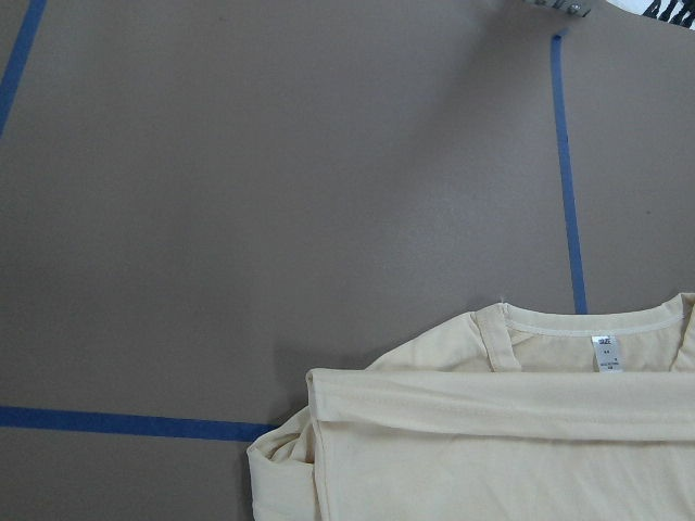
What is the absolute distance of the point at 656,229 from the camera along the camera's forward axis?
1.317ft

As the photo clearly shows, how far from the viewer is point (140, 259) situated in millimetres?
300

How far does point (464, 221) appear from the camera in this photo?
1.184 ft

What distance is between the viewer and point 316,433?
278mm

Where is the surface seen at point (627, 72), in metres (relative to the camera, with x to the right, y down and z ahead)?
(0.250, -0.172, 0.452)

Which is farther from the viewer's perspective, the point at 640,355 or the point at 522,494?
the point at 640,355

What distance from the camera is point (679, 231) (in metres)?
0.406

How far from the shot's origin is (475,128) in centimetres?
39.1

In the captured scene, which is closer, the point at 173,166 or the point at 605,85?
the point at 173,166

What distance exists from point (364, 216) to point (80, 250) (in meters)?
0.175

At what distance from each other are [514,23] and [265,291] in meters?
0.324

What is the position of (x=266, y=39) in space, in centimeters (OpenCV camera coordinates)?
(-6.0, -16.5, 37.2)

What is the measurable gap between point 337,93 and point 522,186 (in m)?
0.156

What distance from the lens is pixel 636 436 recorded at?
334mm

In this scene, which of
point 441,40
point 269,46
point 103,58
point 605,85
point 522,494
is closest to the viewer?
point 522,494

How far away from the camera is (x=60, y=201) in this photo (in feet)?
0.985

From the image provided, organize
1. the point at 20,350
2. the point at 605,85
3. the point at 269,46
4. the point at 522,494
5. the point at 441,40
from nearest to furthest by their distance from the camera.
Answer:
the point at 20,350
the point at 522,494
the point at 269,46
the point at 441,40
the point at 605,85

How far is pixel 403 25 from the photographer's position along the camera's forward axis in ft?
1.336

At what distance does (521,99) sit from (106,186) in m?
0.319

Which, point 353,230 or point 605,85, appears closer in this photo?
point 353,230

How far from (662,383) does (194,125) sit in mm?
366

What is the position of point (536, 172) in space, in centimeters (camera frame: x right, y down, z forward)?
(14.6, -7.1, 39.1)

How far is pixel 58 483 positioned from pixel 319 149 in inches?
9.85
